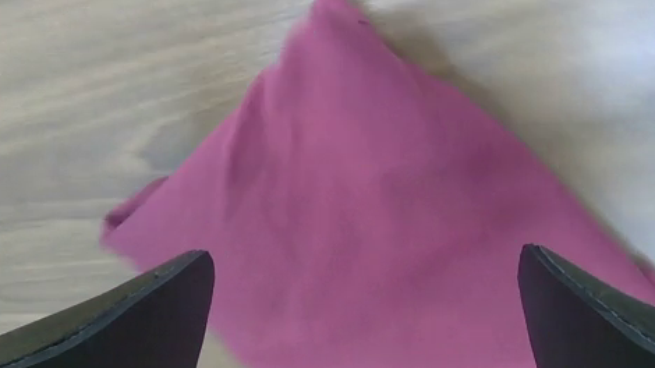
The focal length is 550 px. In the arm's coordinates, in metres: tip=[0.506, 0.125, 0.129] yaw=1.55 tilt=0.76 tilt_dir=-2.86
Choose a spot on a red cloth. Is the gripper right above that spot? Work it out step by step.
Red cloth: at (363, 208)
Spot straight below the gripper: (428, 204)
Offset right in the image ≈ -0.029 m
Offset up in the image ≈ -0.003 m
Image right, in the arm's axes = (cos(yaw), sin(yaw)) = (cos(1.55), sin(1.55)) = (0.021, 1.000)
Image up, in the arm's axes = (-sin(yaw), cos(yaw)) = (-1.000, 0.021)
Move = offset right × image right + offset up × image up = -0.029 × (0.021, 1.000) + (-0.003) × (-1.000, 0.021) = (0.002, -0.029) m
New position = tip + move = (0.506, 0.125) + (0.002, -0.029) = (0.508, 0.096) m
Distance to move = √(0.002² + (-0.029)²) = 0.029 m
Lined up (within 0.02 m)? 0.029 ≥ 0.02, so no
